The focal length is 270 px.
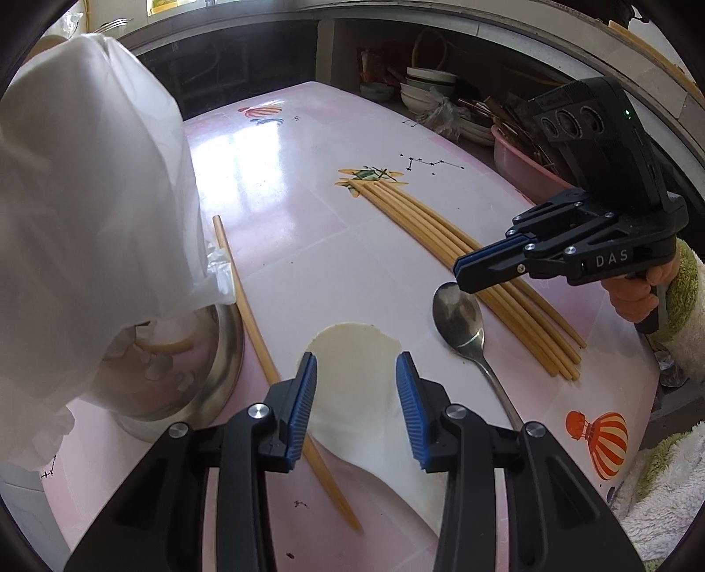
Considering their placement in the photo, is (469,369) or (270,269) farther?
(270,269)

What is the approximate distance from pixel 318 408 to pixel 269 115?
439 millimetres

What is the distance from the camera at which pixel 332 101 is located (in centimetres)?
39.5

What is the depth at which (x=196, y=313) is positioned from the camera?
11.7cm

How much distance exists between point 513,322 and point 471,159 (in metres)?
0.249

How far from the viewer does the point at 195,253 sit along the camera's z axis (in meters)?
0.081

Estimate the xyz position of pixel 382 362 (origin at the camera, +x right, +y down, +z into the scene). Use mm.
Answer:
(17, 38, 156)

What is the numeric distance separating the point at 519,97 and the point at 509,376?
85.9 cm

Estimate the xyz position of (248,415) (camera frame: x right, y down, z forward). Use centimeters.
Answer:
(-3.4, 3.8, 7.8)

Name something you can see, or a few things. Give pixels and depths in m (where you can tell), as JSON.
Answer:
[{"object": "white ladle", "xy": [353, 379], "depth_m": 0.149}, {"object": "pink counter", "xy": [286, 184], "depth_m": 0.251}, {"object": "single loose chopstick", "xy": [264, 347], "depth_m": 0.157}, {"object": "metal spoon", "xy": [458, 317], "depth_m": 0.175}, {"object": "steel utensil holder", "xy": [211, 365], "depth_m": 0.132}, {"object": "white plastic bag", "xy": [88, 197]}]

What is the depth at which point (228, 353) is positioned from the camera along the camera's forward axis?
0.469ft

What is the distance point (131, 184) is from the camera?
45mm

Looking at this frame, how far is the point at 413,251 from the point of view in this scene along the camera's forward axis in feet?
0.700

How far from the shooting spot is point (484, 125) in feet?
1.794

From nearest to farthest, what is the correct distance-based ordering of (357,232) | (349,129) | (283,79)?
(357,232)
(349,129)
(283,79)

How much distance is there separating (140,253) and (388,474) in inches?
5.62

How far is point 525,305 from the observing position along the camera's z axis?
18.3 cm

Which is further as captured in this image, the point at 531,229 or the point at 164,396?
the point at 531,229
